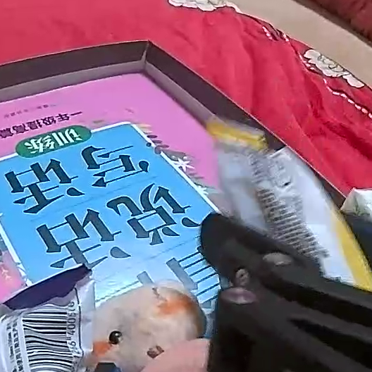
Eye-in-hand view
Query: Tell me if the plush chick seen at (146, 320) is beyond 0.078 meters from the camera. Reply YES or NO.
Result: YES
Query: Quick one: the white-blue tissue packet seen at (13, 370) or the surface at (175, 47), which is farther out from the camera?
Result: surface at (175, 47)
